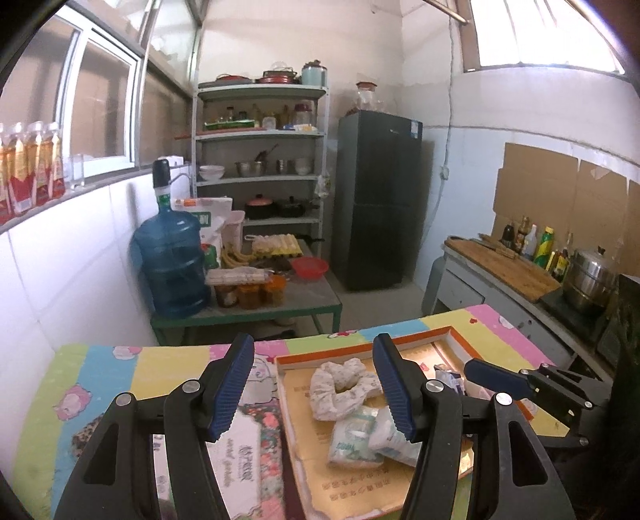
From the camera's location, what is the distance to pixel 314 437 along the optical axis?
0.772 feet

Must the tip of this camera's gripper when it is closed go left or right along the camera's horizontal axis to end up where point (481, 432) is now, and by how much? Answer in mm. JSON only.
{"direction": "right", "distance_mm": 58}

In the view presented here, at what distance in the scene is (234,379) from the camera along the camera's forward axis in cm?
8.8

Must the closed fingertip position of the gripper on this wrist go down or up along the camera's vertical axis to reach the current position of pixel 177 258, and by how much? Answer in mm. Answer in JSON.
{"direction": "up", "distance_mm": 90}

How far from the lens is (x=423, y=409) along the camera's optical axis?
69 mm

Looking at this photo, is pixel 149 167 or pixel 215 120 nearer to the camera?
pixel 149 167

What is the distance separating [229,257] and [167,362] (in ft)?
3.34

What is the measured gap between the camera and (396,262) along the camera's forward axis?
211.4 cm

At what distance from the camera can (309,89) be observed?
146.5cm

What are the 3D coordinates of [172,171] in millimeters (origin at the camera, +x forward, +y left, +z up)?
(1163, 826, 592)

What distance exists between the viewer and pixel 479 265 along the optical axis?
898mm

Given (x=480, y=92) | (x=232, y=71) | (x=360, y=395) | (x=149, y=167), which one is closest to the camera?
(x=360, y=395)

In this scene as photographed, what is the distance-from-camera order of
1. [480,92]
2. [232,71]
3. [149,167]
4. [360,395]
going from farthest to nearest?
[232,71] → [480,92] → [149,167] → [360,395]

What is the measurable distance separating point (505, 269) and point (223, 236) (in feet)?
4.60

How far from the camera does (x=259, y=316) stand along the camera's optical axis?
0.94 m

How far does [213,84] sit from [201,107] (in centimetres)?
33.4

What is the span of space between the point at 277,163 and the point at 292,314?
145.9cm

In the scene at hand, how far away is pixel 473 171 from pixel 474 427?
73.80 inches

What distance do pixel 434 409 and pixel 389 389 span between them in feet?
0.09

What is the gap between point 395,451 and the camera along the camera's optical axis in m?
0.18

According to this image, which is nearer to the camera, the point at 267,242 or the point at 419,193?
the point at 267,242

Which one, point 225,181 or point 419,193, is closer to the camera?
point 225,181

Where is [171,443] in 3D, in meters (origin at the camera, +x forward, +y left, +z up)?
(0.047, 0.040, -0.047)

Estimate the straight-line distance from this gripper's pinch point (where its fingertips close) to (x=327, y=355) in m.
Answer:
0.21

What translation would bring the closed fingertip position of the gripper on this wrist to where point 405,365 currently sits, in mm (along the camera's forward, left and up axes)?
(-39, -37, -2)

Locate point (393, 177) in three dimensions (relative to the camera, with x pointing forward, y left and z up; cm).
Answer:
(174.1, -60.5, 74.6)

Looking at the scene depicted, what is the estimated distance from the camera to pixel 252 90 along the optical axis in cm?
143.9
